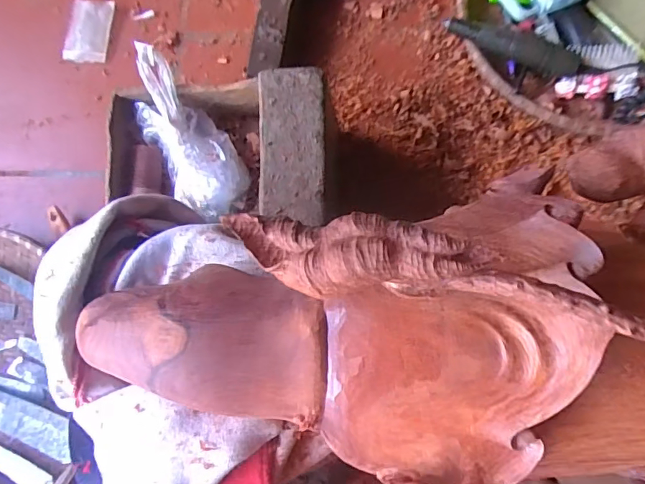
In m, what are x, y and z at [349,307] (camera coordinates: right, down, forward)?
(0.013, 0.031, 0.211)

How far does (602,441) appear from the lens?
22.2 cm

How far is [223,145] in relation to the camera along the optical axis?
459mm

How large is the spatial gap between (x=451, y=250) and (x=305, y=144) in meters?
0.262

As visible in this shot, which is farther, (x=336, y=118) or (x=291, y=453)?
(x=336, y=118)

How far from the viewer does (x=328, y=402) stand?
0.706 ft

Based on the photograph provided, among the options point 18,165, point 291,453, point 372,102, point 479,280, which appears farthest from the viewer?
point 18,165

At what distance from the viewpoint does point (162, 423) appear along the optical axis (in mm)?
258

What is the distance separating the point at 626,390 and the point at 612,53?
16.42 inches

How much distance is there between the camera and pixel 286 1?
1.727ft

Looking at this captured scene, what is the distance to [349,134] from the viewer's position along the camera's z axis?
0.538 m

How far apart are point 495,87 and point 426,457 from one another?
0.423 metres

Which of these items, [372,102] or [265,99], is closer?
[265,99]

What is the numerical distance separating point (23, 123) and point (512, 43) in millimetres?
590

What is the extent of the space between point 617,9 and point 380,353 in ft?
1.632

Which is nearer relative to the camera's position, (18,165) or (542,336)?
(542,336)

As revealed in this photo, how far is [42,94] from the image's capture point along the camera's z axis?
0.601 metres

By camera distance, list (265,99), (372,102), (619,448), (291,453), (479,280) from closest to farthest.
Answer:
(479,280) → (619,448) → (291,453) → (265,99) → (372,102)

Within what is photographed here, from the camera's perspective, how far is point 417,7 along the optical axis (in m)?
0.558

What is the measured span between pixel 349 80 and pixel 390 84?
49 mm

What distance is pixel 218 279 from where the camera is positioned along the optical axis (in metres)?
0.242

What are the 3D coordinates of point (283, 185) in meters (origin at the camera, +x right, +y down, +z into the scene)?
(-0.033, -0.049, 0.406)

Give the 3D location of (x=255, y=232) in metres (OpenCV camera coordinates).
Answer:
(-0.028, -0.003, 0.198)
